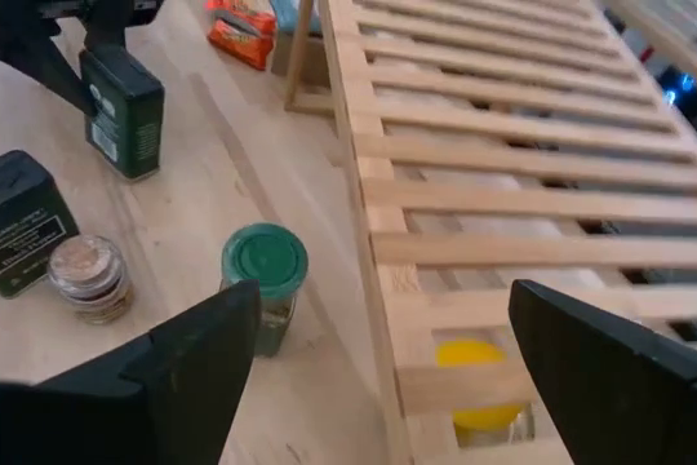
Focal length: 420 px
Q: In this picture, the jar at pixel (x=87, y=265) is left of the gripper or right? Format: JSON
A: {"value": "left"}
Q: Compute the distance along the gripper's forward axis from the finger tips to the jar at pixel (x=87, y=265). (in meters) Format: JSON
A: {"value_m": 0.122}
